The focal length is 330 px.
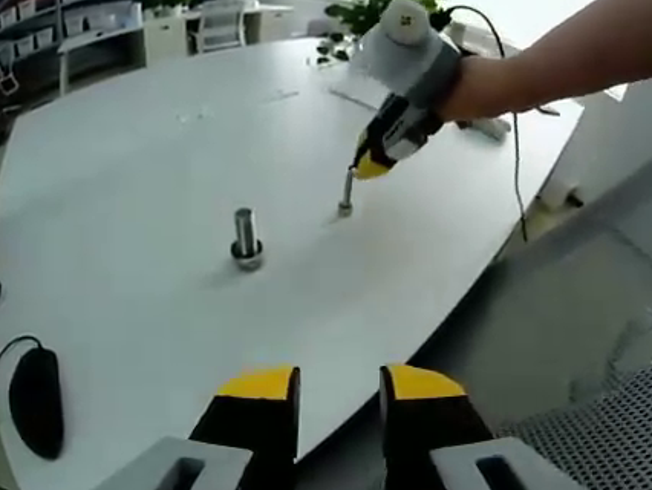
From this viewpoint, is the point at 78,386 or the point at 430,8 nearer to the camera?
the point at 78,386

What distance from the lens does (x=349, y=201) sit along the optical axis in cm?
42.2

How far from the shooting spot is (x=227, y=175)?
47.0cm

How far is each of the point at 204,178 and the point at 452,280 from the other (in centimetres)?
37.6

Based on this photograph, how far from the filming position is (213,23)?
2.632m

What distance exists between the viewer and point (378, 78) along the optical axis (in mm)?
243

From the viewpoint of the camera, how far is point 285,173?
48.3cm

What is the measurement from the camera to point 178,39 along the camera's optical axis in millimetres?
2671

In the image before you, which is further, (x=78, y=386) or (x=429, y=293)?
(x=429, y=293)

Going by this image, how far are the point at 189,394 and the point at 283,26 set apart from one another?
4106 mm

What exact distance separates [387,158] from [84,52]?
17.050 feet

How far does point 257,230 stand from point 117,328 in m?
0.206

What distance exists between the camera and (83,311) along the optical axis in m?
0.280

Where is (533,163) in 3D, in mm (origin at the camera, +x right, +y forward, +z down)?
(480, 620, -182)

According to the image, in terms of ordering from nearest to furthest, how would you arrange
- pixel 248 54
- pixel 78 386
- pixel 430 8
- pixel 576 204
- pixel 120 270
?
pixel 78 386 < pixel 120 270 < pixel 430 8 < pixel 248 54 < pixel 576 204

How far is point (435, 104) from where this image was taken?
0.261m

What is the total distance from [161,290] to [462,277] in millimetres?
347

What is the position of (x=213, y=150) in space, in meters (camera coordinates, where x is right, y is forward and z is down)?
(-0.195, 0.519, -0.160)

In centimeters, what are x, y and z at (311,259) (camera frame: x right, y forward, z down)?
(-1.6, 36.8, 1.7)

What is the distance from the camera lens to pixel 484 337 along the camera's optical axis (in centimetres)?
30.7

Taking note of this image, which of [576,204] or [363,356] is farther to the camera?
[576,204]

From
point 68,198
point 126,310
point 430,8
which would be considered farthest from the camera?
point 430,8

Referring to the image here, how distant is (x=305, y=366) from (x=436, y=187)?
357mm
